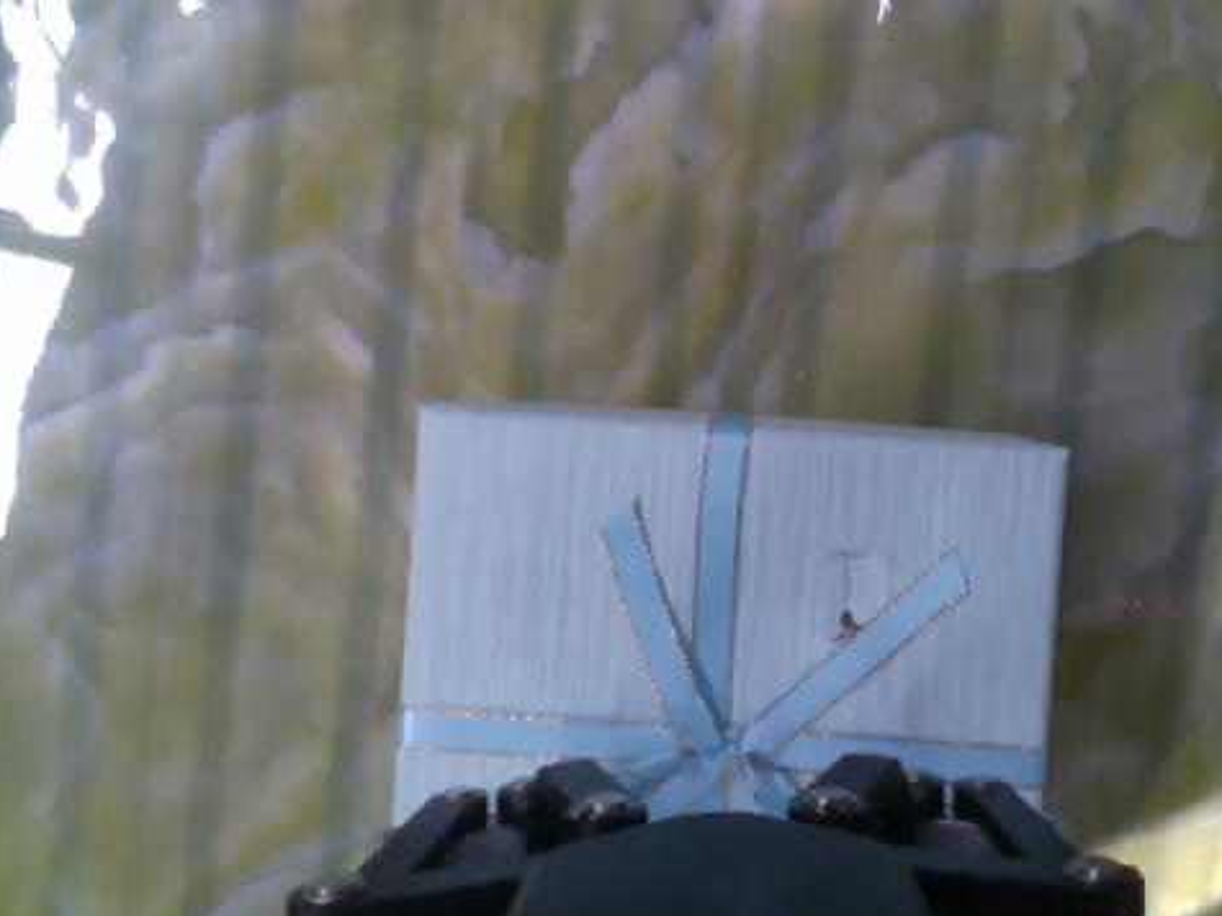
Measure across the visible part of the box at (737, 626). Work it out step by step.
Actual size ≈ 14.0 cm
Edges: (410, 610), (1050, 643)
Size in pixels = √((1050 − 410)² + (643 − 610)²) = 641 px
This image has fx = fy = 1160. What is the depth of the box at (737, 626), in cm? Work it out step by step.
Distance = focal length × actual size ÷ size in pixels = 1160 × 14.0 ÷ 641 = 25.3 cm
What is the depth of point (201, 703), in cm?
32.6
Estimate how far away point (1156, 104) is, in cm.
32.0
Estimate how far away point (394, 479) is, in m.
0.323
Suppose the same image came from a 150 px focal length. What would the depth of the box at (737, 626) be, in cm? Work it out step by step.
Distance = focal length × actual size ÷ size in pixels = 150 × 14.0 ÷ 641 = 3.3 cm
